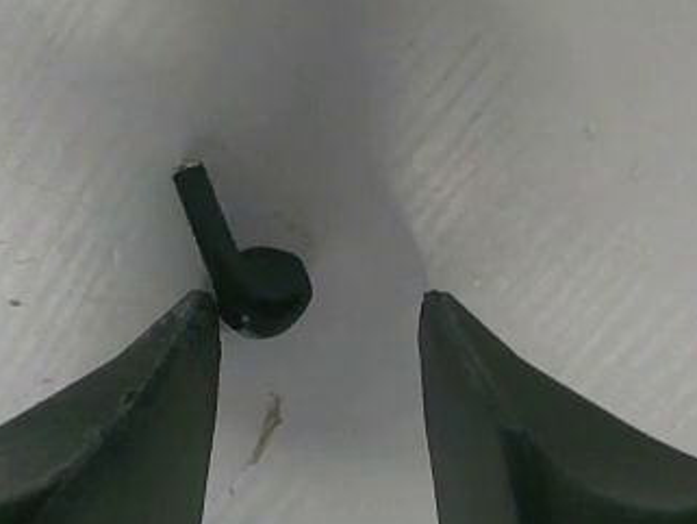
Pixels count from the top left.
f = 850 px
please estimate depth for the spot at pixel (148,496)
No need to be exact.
90 mm.
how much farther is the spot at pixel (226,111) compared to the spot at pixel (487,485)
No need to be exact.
52 mm.
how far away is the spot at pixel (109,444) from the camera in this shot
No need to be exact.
82 mm.
